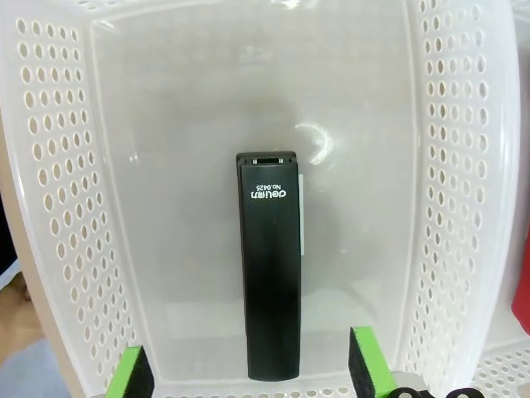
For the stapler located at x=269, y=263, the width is 2.8 cm.
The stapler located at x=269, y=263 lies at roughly 17.3 cm from the camera.
